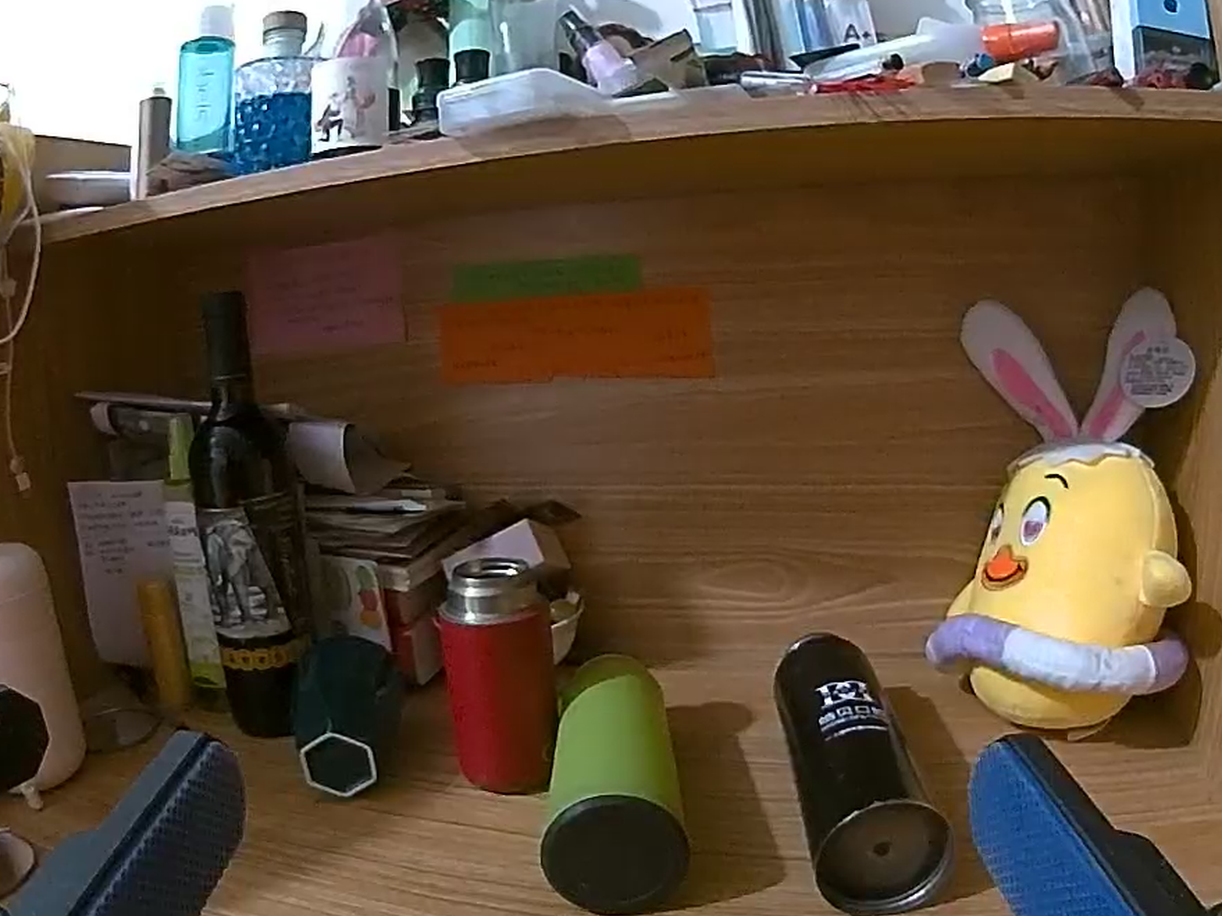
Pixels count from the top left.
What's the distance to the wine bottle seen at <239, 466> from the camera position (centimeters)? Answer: 50.5 centimeters.
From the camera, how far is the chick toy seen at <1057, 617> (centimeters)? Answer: 42.7 centimeters.
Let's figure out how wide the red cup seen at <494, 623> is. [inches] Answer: 2.3 inches.
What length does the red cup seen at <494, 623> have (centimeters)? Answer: 13.4 centimeters.
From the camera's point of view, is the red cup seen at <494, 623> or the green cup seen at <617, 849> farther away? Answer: The red cup.
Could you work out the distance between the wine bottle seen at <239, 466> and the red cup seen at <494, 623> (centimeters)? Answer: 20.1 centimeters.
